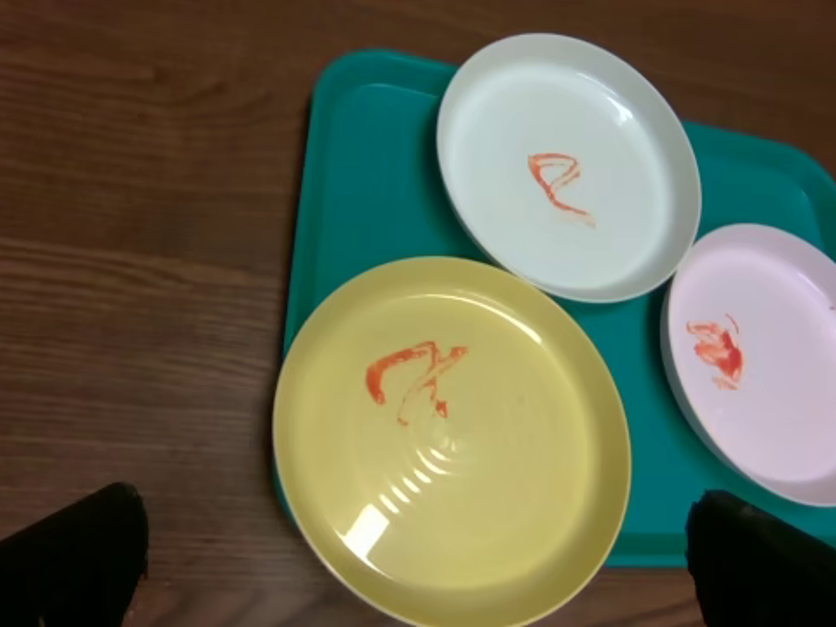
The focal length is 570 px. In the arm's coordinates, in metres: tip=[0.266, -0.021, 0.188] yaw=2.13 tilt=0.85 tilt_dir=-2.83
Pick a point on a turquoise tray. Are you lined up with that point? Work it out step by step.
Turquoise tray: at (375, 218)
Where the gripper would land if lowered straight down: (308, 522)
Gap right in the image ≈ 0.028 m
Gap up in the image ≈ 0.170 m
Image right, in the arm's axes = (cos(yaw), sin(yaw)) = (cos(2.13), sin(2.13)) = (-0.531, 0.848)
Image up, in the arm's axes = (-sin(yaw), cos(yaw)) = (-0.848, -0.531)
Move = gap right × image right + gap up × image up = 0.028 × (-0.531, 0.848) + 0.170 × (-0.848, -0.531) = (-0.159, -0.067) m
New position = tip + move = (0.266, -0.021) + (-0.159, -0.067) = (0.107, -0.088) m
Length of the move = √((-0.159)² + (-0.067)²) = 0.173 m
Lined up (within 0.02 m)? 0.173 ≥ 0.02, so no
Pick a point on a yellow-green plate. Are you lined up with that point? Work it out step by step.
Yellow-green plate: at (453, 434)
Where the gripper would land if lowered straight down: (308, 522)
Gap right in the image ≈ 0.073 m
Gap up in the image ≈ 0.044 m
Image right, in the arm's axes = (cos(yaw), sin(yaw)) = (cos(2.13), sin(2.13)) = (-0.531, 0.848)
Image up, in the arm's axes = (-sin(yaw), cos(yaw)) = (-0.848, -0.531)
Move = gap right × image right + gap up × image up = 0.073 × (-0.531, 0.848) + 0.044 × (-0.848, -0.531) = (-0.076, 0.039) m
New position = tip + move = (0.266, -0.021) + (-0.076, 0.039) = (0.190, 0.018) m
Length of the move = √((-0.076)² + 0.039²) = 0.085 m
Lined up (within 0.02 m)? 0.085 ≥ 0.02, so no
